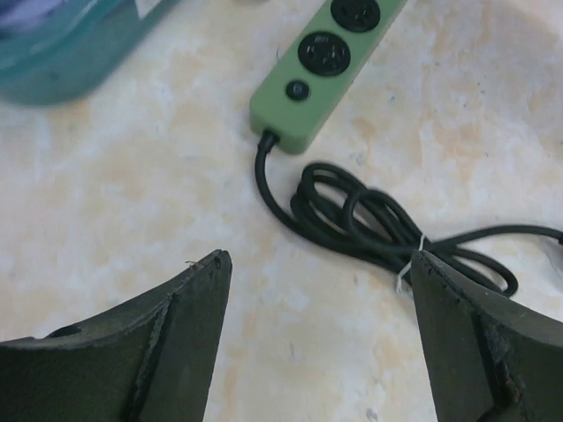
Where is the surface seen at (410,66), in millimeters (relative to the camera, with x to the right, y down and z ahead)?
(103, -116, 296)

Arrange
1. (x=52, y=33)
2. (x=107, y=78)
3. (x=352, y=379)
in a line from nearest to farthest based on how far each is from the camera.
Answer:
(x=52, y=33) → (x=352, y=379) → (x=107, y=78)

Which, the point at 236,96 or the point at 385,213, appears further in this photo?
the point at 236,96

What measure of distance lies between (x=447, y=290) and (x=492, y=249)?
19.1 centimetres

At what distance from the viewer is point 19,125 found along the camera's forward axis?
0.27 metres

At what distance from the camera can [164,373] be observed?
90 mm

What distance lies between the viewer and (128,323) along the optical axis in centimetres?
8.2

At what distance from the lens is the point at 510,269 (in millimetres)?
259

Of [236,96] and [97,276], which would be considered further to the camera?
[236,96]

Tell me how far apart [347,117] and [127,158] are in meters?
0.16

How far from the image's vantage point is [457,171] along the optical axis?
276 millimetres

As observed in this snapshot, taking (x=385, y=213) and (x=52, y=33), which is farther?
(x=385, y=213)

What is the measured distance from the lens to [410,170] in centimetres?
27.4

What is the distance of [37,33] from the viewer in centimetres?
19.7

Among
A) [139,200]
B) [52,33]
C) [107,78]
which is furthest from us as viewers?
[107,78]

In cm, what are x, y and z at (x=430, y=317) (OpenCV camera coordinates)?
(4.9, 3.5, 12.0)

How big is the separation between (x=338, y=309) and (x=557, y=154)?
0.22 m

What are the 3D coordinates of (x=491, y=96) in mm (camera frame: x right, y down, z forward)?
(170, -93, 292)

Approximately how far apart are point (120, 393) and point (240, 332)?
0.587ft

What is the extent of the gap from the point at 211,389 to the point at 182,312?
0.523 feet

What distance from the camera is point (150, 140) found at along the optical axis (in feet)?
0.89

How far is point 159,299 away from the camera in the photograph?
99mm

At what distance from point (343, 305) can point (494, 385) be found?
176 millimetres
